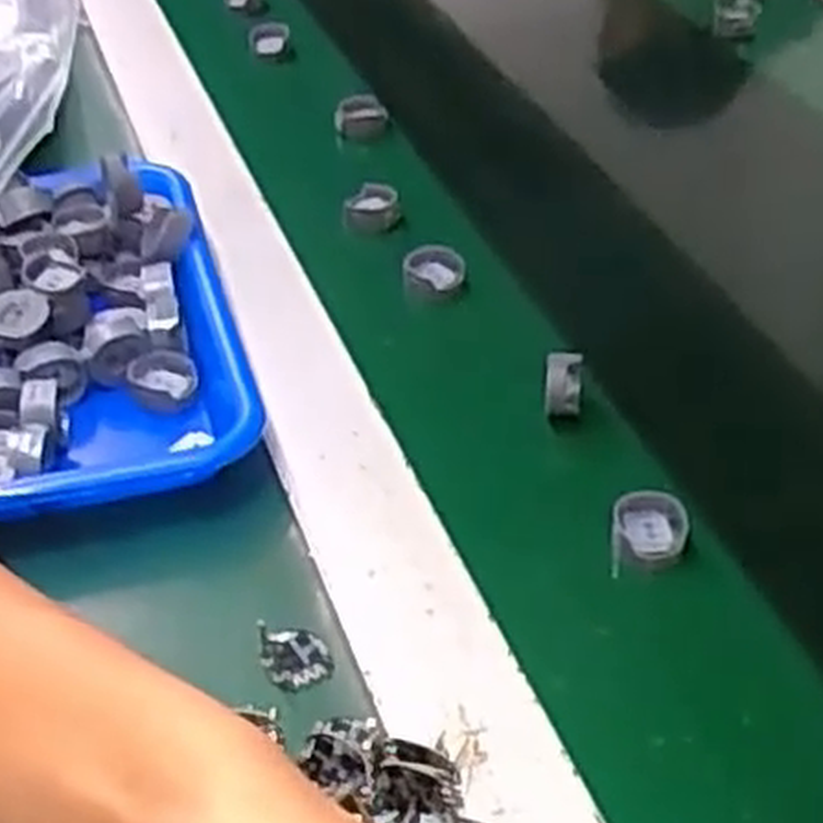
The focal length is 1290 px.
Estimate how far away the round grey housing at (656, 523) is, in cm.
47.8
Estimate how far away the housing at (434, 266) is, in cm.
62.2
